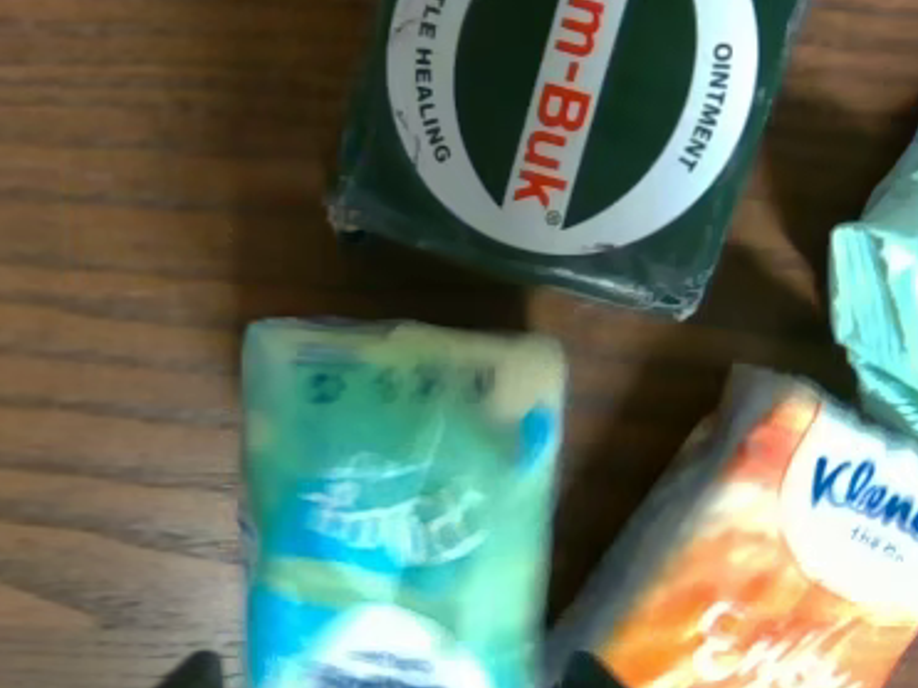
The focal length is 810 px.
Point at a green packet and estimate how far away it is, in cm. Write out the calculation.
Pixel: (565, 95)
Endpoints: (372, 48), (753, 146)
Apparent size = √((753 - 372)² + (146 - 48)²) = 393 px
True size ≈ 5.9 cm
Depth = focal length × true size / apparent size = 810 × 5.9 / 393 = 12.2 cm
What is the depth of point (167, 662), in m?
0.167
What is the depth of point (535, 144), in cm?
12.1
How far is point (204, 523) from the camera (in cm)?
16.1
